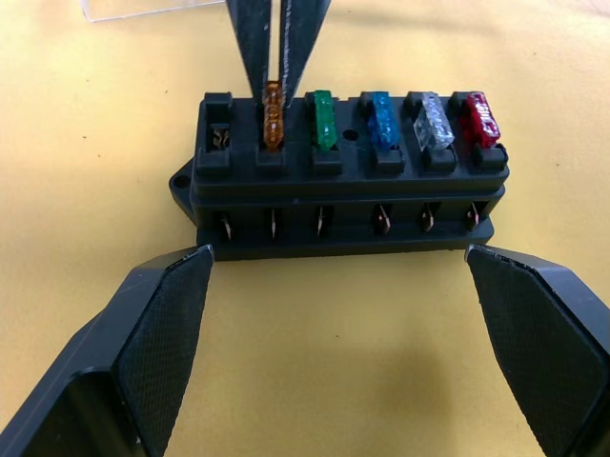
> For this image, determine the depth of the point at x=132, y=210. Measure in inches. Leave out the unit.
5.0
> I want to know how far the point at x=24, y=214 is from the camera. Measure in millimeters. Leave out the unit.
124
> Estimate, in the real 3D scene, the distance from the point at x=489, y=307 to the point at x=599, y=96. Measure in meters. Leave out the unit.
0.151
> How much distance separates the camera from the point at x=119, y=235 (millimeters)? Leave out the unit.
122
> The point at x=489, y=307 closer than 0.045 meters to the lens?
no
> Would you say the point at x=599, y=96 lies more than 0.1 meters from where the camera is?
yes
